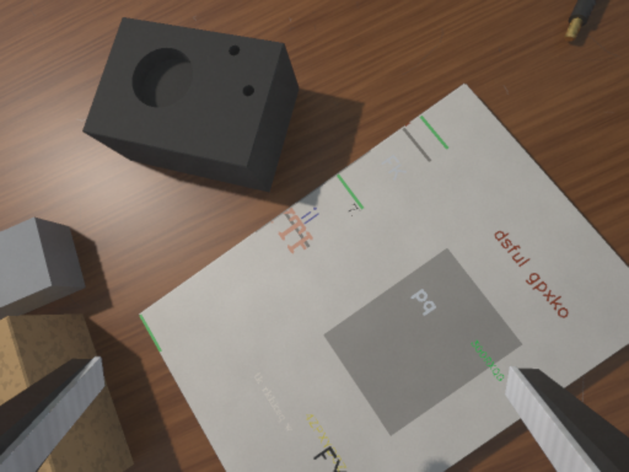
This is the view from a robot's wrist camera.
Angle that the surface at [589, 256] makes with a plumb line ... 90°
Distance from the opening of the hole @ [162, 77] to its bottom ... 0.9 centimetres
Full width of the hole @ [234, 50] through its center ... 0.5 centimetres
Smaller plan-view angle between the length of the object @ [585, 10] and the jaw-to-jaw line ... 64°
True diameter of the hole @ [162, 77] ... 3.1 centimetres
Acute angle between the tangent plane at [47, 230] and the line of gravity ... 0°
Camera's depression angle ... 78°
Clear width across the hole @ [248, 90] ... 0.6 centimetres
